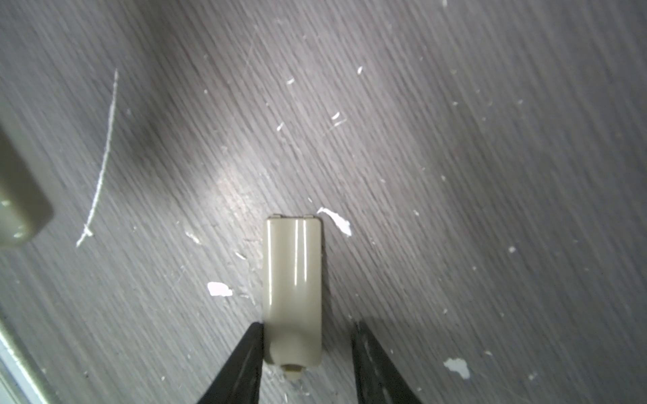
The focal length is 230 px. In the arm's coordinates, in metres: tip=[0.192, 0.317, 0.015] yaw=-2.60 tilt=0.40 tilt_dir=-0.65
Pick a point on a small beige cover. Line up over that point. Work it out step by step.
Small beige cover: at (293, 280)
Going straight down, the gripper lands at: (306, 334)
Gap right in the picture: about -0.004 m
Gap up in the picture: about 0.023 m
Picture right, in the arm's axes = (cos(yaw), sin(yaw)) = (cos(-2.60), sin(-2.60)) = (-0.857, -0.516)
Picture up, in the arm's axes = (-sin(yaw), cos(yaw)) = (0.516, -0.857)
Move = gap right * picture right + gap up * picture up = -0.004 * (-0.857, -0.516) + 0.023 * (0.516, -0.857) = (0.015, -0.018) m
Goal = tip + move = (0.192, 0.317) + (0.015, -0.018) = (0.207, 0.299) m
Length of the move = sqrt(0.015^2 + (-0.018)^2) = 0.023 m
Lined up before moving (within 0.02 m)? 0.023 >= 0.02, so no
